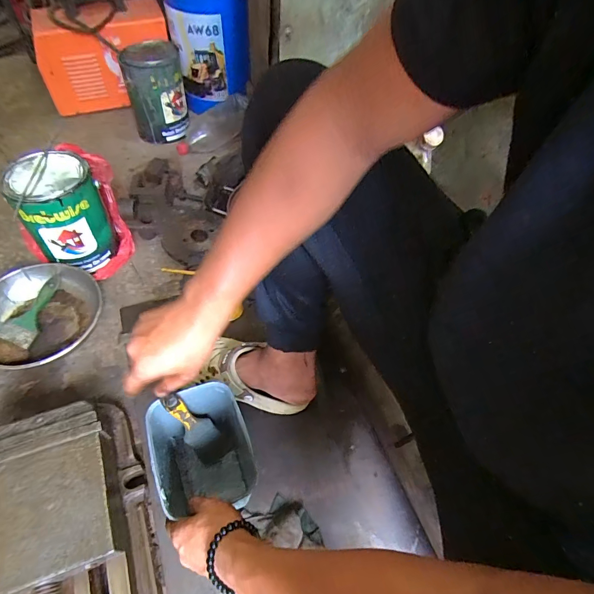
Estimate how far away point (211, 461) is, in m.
0.467
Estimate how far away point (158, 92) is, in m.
1.001
